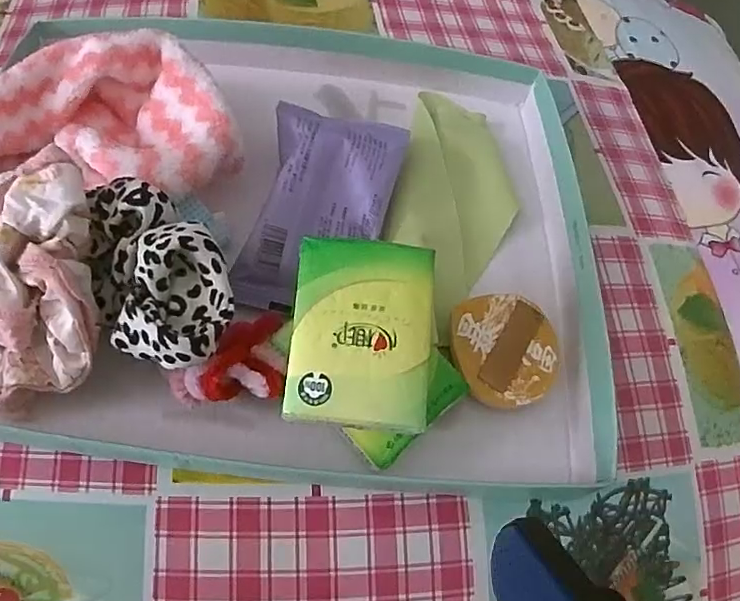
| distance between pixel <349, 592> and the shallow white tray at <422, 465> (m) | 0.057 |
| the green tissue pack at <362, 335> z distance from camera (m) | 0.202 |
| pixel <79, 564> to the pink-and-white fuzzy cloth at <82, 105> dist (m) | 0.204 |
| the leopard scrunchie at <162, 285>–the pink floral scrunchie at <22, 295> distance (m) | 0.052 |
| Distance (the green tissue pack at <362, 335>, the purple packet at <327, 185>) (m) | 0.088 |
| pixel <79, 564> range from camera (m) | 0.194 |
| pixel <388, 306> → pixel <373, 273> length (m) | 0.013 |
